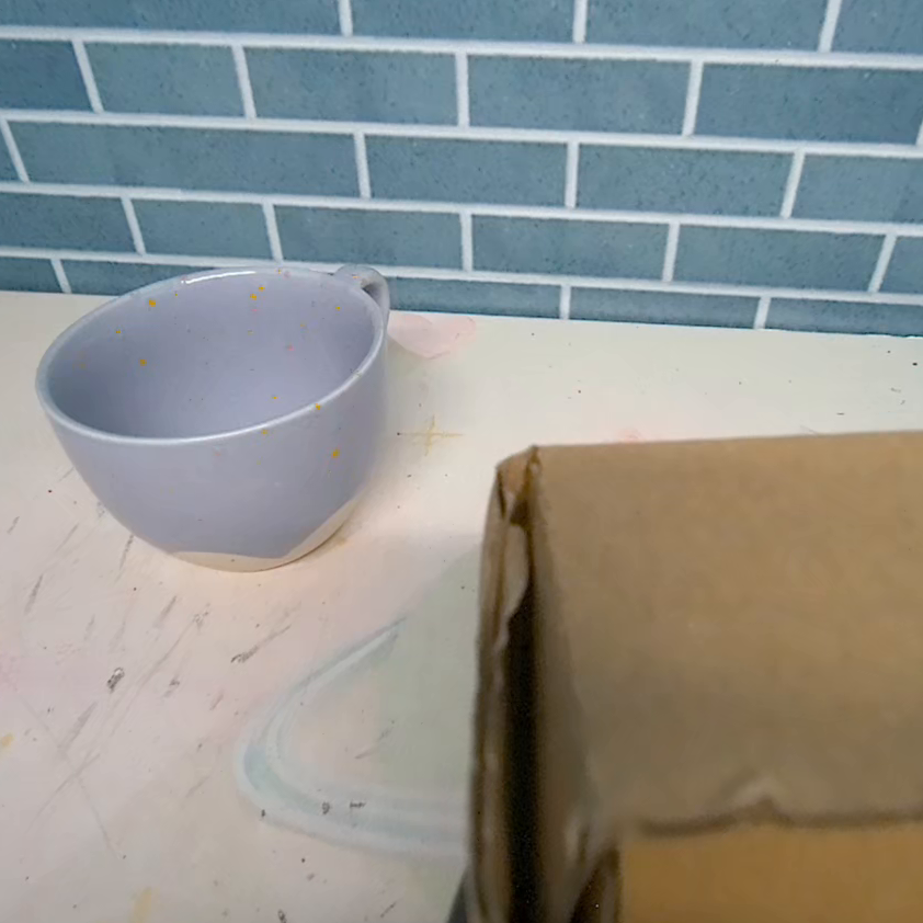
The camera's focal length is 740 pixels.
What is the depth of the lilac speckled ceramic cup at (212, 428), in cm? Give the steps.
Actual span ~ 12.3 cm
Edge pixels: (212, 272), (212, 565)
Span in pixels = 565 - 272 = 293 px
Distance = focal length * actual span / span in pixels = 740 * 12.3 / 293 = 31.1 cm
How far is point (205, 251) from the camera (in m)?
0.481
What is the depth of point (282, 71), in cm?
41.5
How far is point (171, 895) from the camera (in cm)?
19.9
